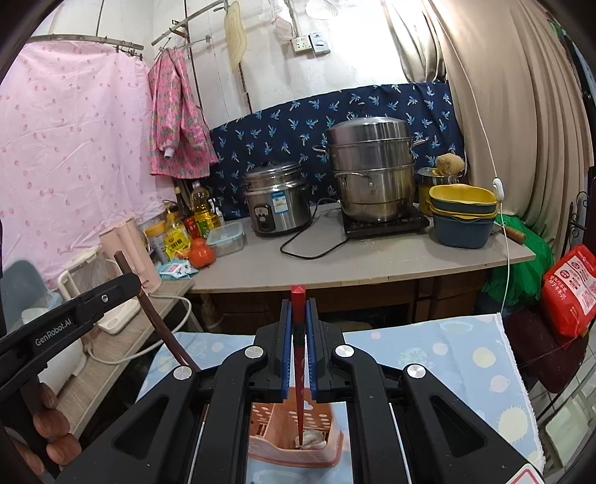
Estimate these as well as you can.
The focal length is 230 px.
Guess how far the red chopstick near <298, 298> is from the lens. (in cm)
That's 11.0 centimeters.
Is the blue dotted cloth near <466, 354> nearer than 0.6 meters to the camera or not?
Yes
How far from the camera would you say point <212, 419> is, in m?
The camera is 0.042 meters from point <212, 419>.
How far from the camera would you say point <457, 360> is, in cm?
I'd estimate 29.3 centimeters.
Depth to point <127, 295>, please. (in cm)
Close to 13.2 centimeters.
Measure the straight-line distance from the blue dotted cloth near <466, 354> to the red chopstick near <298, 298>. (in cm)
It comes to 38.1 centimeters.
